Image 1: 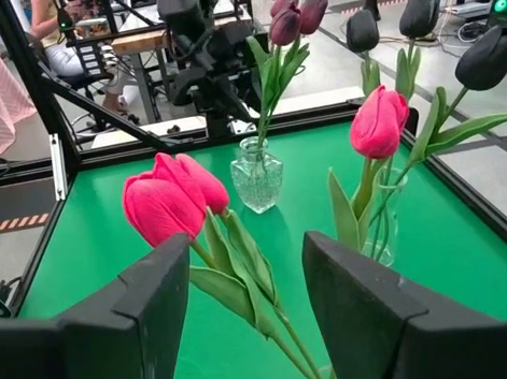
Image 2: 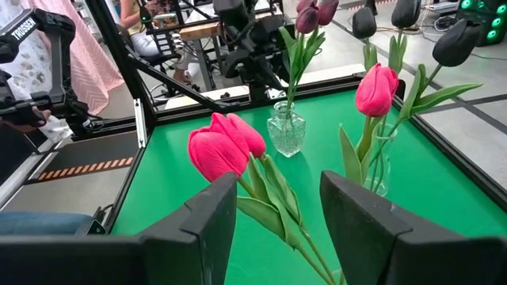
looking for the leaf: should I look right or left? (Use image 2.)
right
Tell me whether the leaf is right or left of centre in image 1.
right
